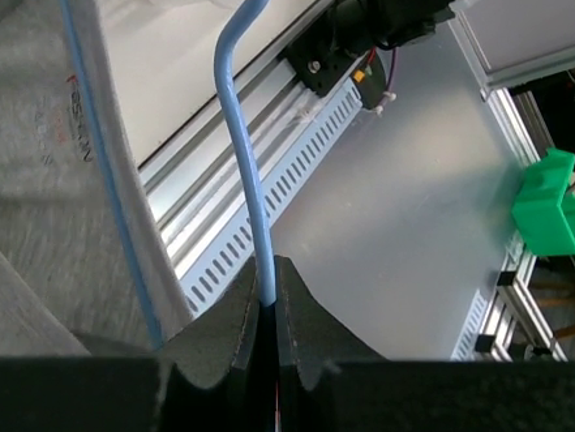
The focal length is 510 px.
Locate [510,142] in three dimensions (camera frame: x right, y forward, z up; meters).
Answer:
(0.395, 0.911, 0.130)

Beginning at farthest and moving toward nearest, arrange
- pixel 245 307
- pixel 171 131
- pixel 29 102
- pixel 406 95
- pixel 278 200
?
pixel 406 95
pixel 278 200
pixel 171 131
pixel 29 102
pixel 245 307

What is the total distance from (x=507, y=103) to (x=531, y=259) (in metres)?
0.279

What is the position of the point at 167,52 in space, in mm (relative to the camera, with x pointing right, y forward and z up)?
(-107, 447, 145)

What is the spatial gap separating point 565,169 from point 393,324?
1.547 feet

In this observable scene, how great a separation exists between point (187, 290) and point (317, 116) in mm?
250

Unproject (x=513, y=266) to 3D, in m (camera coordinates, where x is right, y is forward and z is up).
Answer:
(0.373, 0.856, -0.084)

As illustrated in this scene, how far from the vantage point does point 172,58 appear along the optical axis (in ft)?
1.480

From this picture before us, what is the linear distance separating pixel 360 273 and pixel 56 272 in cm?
36.2

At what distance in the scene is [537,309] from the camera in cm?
85.7

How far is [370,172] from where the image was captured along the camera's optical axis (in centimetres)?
62.6

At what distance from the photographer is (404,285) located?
649mm

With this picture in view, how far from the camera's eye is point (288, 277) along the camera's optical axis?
0.405ft

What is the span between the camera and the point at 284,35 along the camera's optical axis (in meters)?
0.552

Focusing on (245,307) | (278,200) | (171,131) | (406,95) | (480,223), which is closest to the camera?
(245,307)

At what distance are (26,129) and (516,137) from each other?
0.855m

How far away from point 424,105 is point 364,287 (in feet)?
0.969

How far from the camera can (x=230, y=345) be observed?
0.082 m

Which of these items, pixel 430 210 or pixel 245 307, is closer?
pixel 245 307

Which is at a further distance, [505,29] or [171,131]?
[505,29]

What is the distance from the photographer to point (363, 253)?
0.599 meters

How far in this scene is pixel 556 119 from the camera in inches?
97.65

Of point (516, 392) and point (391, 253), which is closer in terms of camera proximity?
point (516, 392)
